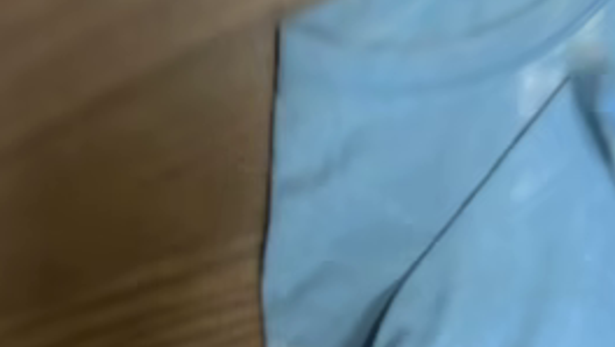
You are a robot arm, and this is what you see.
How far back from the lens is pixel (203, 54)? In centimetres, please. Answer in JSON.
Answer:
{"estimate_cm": 27.2}
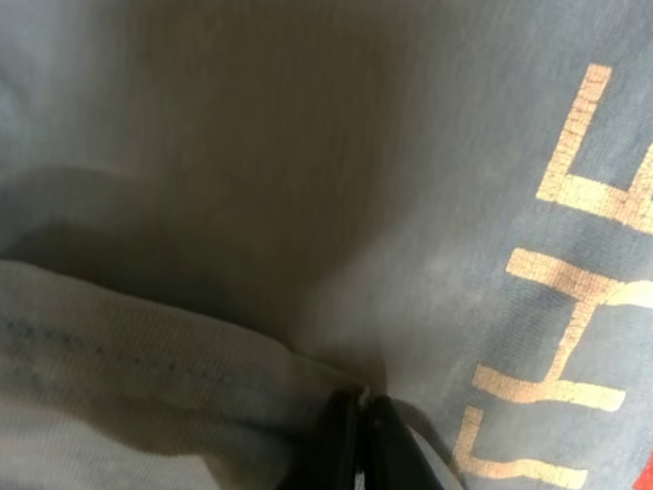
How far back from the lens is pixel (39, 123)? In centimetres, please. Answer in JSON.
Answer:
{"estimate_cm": 8.2}
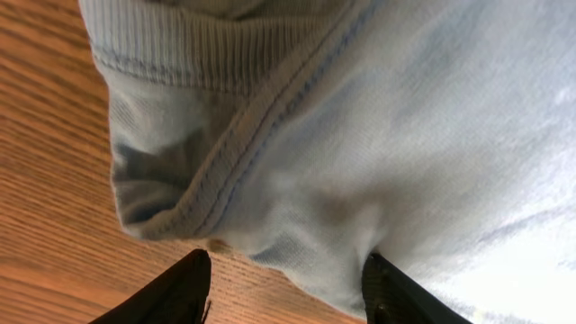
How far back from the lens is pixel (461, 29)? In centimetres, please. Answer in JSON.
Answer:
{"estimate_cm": 6.2}
